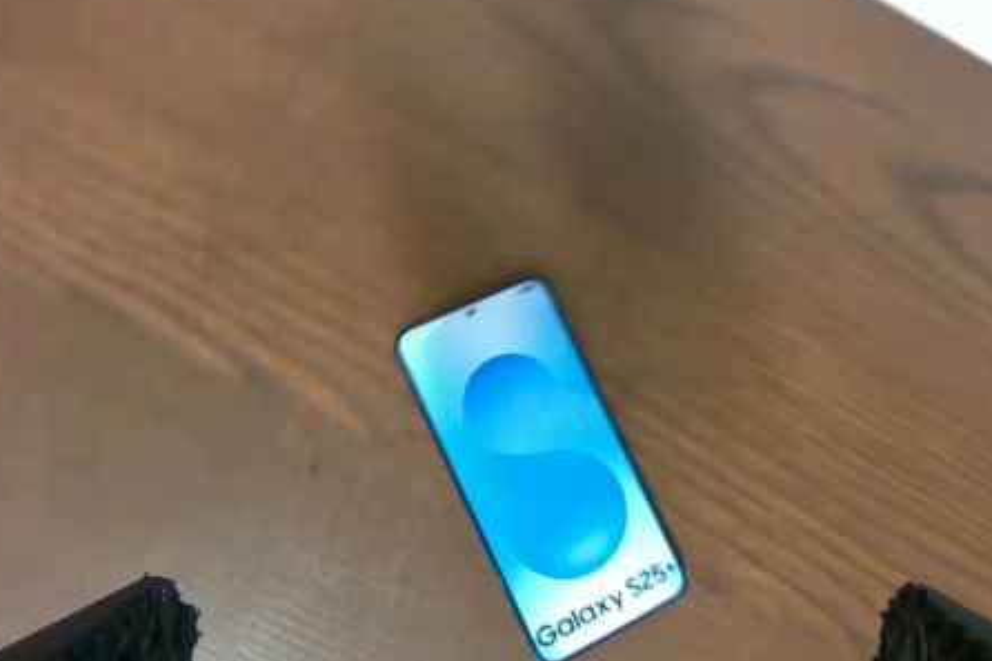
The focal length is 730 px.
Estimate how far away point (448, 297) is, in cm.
33.6
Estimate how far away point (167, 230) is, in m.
0.314
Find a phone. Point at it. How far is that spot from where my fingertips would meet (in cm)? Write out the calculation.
Where the fingertips would meet: pixel (534, 624), depth ≈ 9.5 cm
Phone: pixel (583, 553), depth ≈ 31.8 cm
Forward = object depth − fingertip depth = 31.8 − 9.5 = 22.3 cm
Right of the fingertips ≈ 1.9 cm
Down from the fingertips ≈ 4.7 cm
Total distance = √(forward² + right² + down²) = √(22.3² + 1.9² + 4.7²) = 22.9 cm
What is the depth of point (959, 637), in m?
0.079
